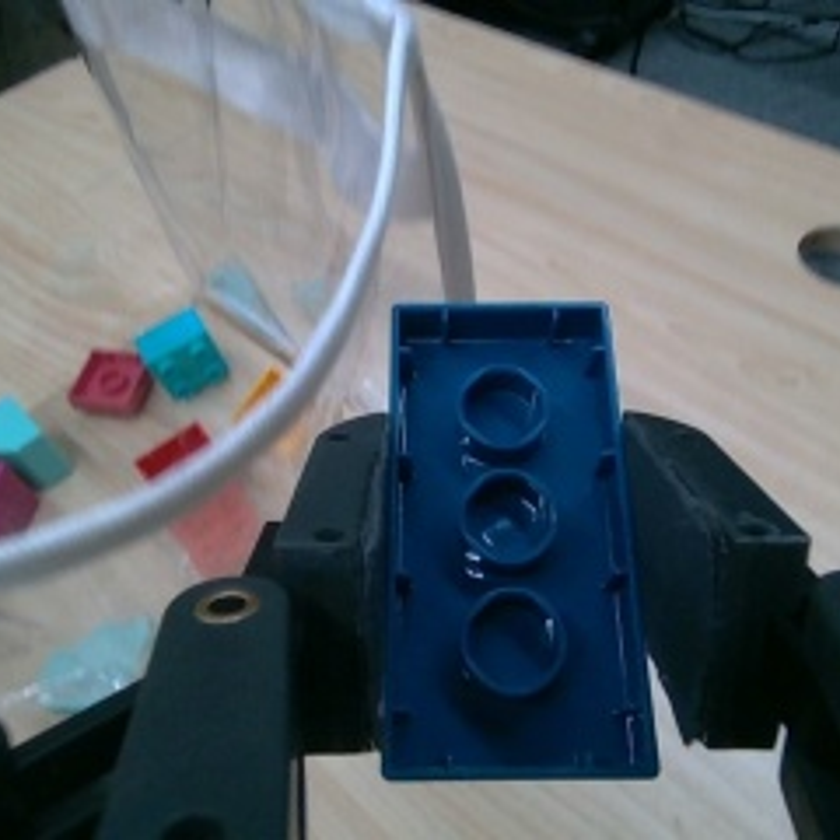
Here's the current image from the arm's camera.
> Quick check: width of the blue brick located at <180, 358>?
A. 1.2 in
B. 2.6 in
A
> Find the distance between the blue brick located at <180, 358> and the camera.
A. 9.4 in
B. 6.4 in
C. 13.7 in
C
